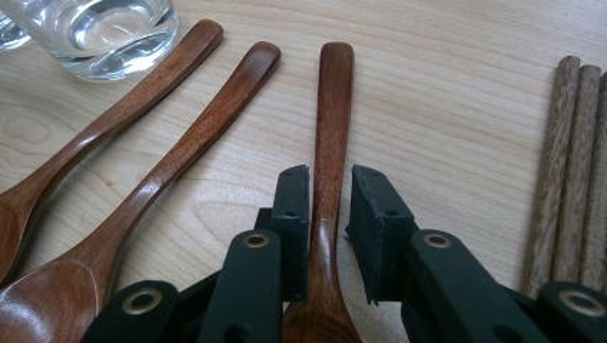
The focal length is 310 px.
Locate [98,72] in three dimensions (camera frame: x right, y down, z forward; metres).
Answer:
(-0.098, -0.048, 0.148)

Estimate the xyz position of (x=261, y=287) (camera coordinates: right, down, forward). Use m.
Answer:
(-0.007, 0.021, 0.056)

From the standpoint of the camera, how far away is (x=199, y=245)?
114mm

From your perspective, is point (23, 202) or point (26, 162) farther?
point (26, 162)

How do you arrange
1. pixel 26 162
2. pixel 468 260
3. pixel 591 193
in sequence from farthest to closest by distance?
pixel 26 162
pixel 591 193
pixel 468 260

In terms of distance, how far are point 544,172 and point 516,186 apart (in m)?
0.011

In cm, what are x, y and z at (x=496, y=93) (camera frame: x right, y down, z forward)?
(8.7, -3.5, 13.9)

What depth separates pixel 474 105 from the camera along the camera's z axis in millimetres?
137

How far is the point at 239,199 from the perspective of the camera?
4.80 inches

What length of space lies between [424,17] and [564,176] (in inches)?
4.01

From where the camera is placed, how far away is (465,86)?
0.142m

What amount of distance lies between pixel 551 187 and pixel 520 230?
2.0cm

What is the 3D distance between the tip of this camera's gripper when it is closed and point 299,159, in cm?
2.4

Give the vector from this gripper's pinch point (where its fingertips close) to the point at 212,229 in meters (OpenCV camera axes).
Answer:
(-0.043, 0.013, 0.005)

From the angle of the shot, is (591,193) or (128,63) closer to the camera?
(591,193)

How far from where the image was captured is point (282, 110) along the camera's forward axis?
5.53 inches

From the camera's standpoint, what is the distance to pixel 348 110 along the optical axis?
131mm

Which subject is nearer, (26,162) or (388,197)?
(388,197)

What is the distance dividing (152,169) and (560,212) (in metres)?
0.153

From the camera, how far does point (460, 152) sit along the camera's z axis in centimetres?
12.7

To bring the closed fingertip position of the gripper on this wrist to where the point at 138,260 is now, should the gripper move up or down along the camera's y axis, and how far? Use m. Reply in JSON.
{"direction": "down", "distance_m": 0.024}

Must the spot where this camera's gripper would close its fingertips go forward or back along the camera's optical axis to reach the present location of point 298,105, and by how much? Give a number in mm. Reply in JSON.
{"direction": "forward", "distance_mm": 29}

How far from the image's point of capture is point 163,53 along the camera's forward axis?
0.520 ft

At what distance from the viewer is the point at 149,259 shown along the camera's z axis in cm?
11.3

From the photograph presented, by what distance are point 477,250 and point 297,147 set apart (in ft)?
0.255

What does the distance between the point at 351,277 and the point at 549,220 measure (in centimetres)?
7.2

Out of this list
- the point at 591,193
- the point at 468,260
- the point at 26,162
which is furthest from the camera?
the point at 26,162
